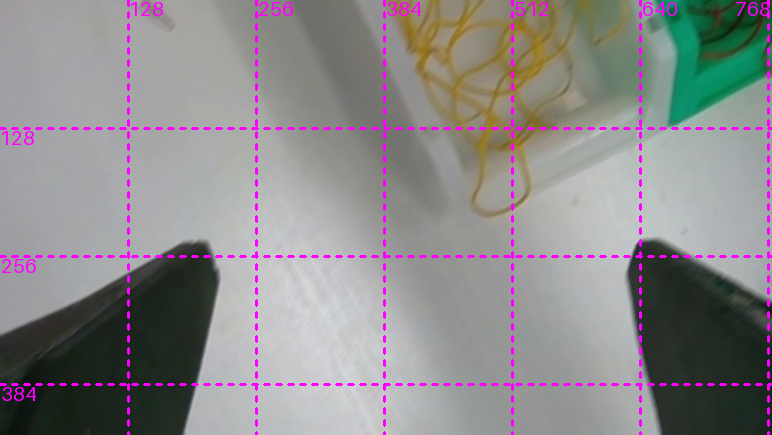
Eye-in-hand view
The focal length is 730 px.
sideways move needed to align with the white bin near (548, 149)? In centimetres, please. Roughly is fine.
right: 6
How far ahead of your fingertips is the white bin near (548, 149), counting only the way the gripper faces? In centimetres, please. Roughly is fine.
15
